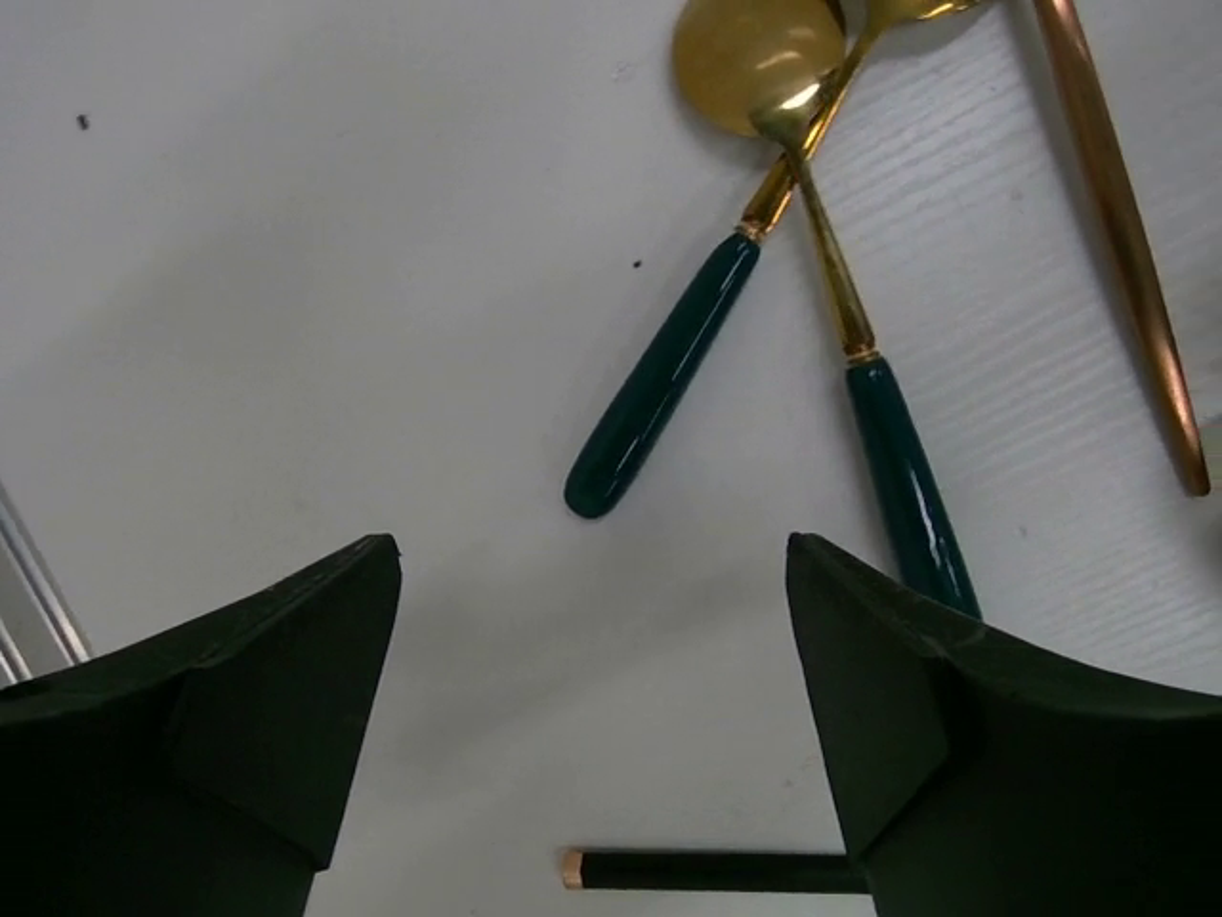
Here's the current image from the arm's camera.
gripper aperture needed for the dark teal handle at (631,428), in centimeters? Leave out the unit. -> 1.4
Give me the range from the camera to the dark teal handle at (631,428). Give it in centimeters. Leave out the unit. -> 19.2
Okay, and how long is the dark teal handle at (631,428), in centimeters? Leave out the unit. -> 8.2
